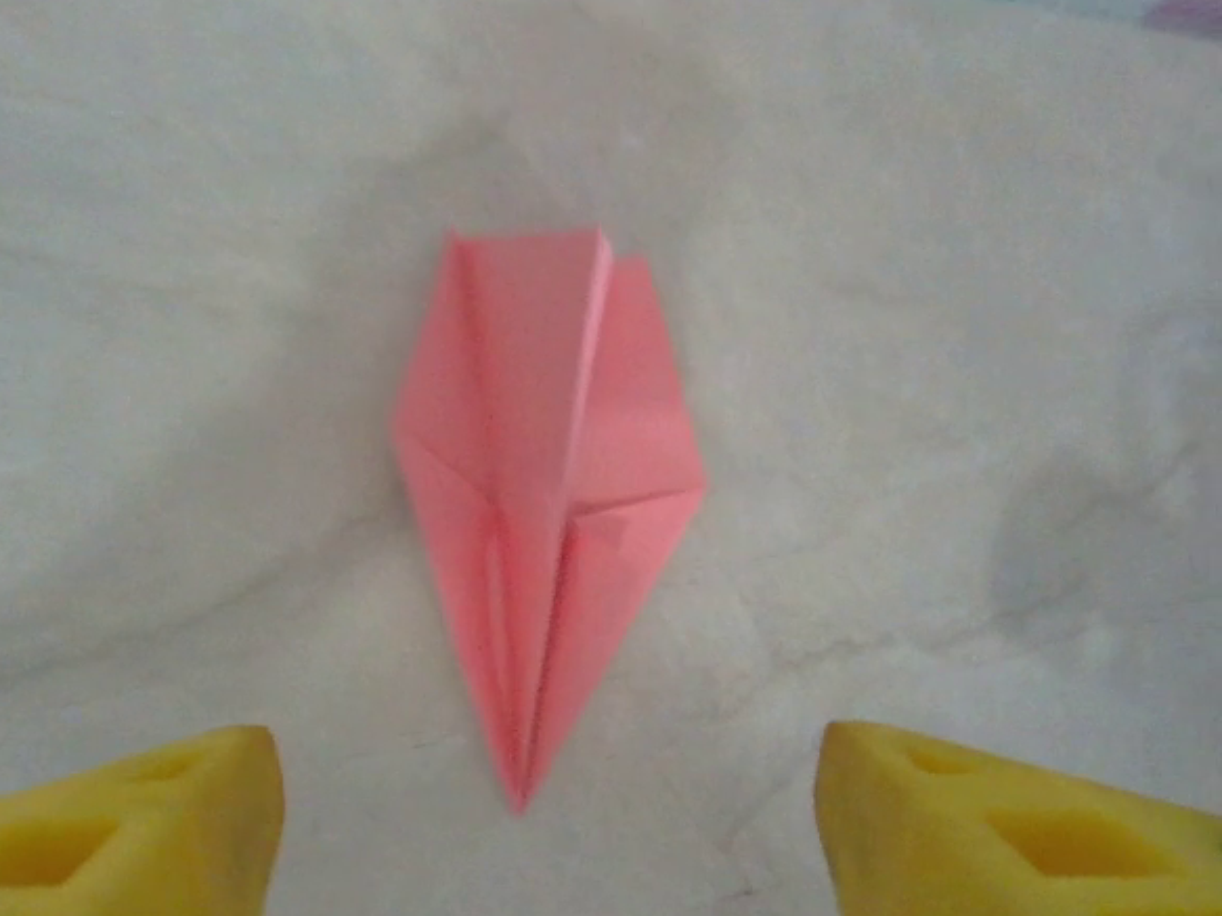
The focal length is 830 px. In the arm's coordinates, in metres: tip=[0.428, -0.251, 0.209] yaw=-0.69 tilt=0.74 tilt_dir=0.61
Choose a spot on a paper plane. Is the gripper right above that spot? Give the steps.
Paper plane: at (543, 439)
Spot straight below the gripper: (406, 706)
Gap right in the picture ≈ 0.040 m
Gap up in the picture ≈ 0.086 m
Picture right, in the arm's axes = (cos(yaw), sin(yaw)) = (cos(-0.69), sin(-0.69)) = (0.771, -0.637)
Picture up, in the arm's axes = (-sin(yaw), cos(yaw)) = (0.637, 0.771)
Move = gap right × picture right + gap up × picture up = 0.040 × (0.771, -0.637) + 0.086 × (0.637, 0.771) = (0.086, 0.041) m
Goal = tip + move = (0.428, -0.251) + (0.086, 0.041) = (0.514, -0.210) m
Length of the move = √(0.086² + 0.041²) = 0.095 m
Lined up (within 0.02 m)? 0.095 ≥ 0.02, so no
